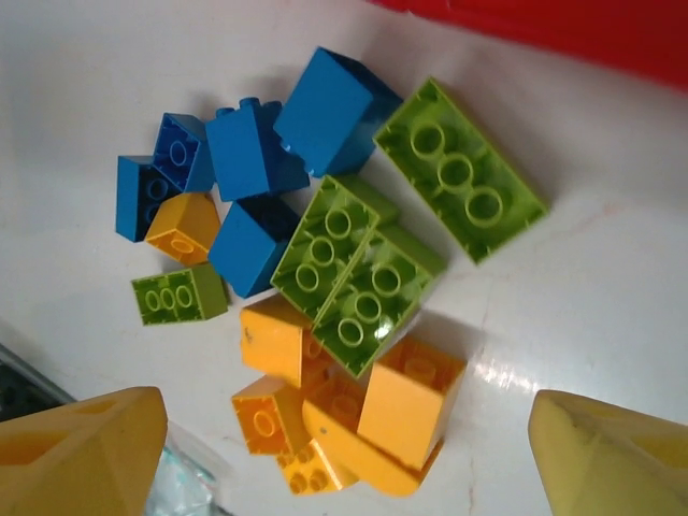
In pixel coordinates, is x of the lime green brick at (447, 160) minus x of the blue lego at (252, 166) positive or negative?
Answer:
positive
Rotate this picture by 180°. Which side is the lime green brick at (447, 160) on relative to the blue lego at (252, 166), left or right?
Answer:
left
